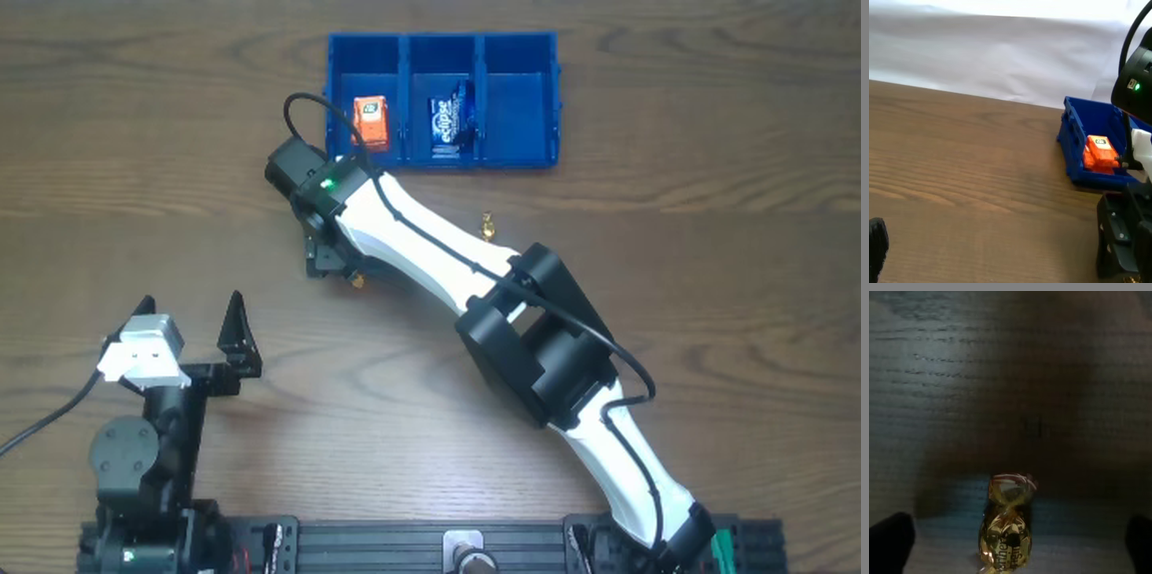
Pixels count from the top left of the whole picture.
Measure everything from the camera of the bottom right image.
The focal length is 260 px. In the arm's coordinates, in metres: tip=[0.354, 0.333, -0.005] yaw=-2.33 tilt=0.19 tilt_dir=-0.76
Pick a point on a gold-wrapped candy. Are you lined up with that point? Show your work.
Gold-wrapped candy: pixel (1008, 524)
Going straight down, the gripper lands at: (1025, 511)
Gap right in the picture ≈ -0.006 m
Gap up in the picture ≈ 0.000 m
Picture right, in the arm's axes = (cos(yaw), sin(yaw)) = (cos(-2.33), sin(-2.33)) = (-0.688, -0.725)
Picture up, in the arm's axes = (-sin(yaw), cos(yaw)) = (0.725, -0.688)
Move = gap right * picture right + gap up * picture up = -0.006 * (-0.688, -0.725) + 0.000 * (0.725, -0.688) = (0.004, 0.004) m
Goal = tip + move = (0.354, 0.333) + (0.004, 0.004) = (0.358, 0.337) m
Length of the move = sqrt(0.004^2 + 0.004^2) = 0.006 m
Lined up (within 0.02 m)? 0.006 < 0.02, so yes
